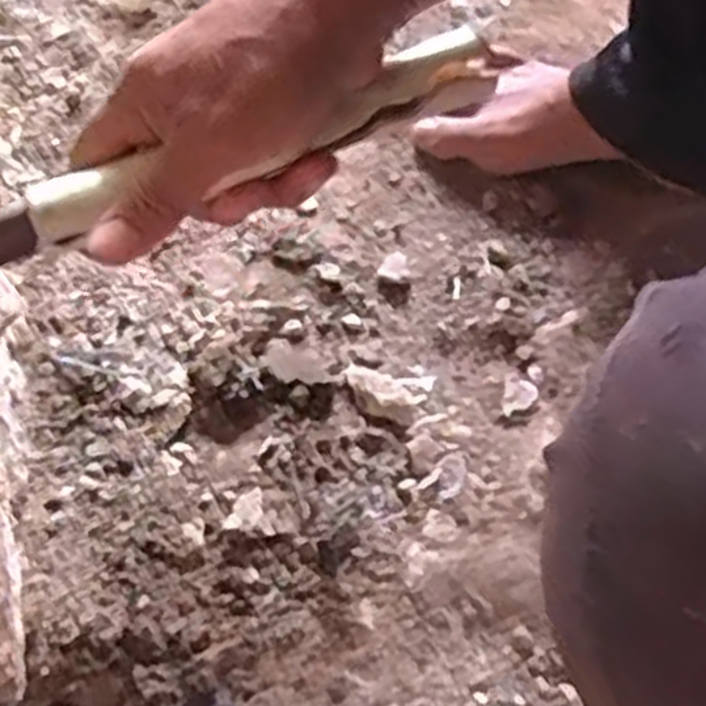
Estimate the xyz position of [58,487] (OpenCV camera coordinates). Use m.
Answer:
(-0.151, 0.067, 0.480)

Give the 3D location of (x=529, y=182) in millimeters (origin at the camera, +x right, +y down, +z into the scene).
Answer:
(119, -118, 644)

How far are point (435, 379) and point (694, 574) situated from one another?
39.6 centimetres

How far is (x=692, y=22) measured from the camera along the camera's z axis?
54.4cm

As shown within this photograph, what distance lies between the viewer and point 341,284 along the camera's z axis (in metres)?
0.58

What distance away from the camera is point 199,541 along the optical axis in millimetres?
493

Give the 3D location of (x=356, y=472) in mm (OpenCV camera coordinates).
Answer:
(0, 61, 536)

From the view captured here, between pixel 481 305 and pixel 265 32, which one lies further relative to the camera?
pixel 481 305

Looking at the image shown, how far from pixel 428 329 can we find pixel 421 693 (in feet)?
0.67

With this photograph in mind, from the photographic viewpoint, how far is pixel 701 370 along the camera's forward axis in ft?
0.63

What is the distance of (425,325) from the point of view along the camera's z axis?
23.31 inches

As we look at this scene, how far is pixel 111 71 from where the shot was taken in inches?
24.43

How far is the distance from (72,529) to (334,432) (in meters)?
0.15

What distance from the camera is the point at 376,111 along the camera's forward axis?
355mm

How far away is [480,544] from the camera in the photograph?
0.53 meters

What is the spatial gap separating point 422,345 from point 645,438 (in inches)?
15.39

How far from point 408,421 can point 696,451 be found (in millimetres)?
372

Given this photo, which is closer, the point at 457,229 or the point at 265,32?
the point at 265,32

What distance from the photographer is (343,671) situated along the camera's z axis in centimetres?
48.7

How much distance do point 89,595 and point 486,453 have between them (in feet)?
0.74
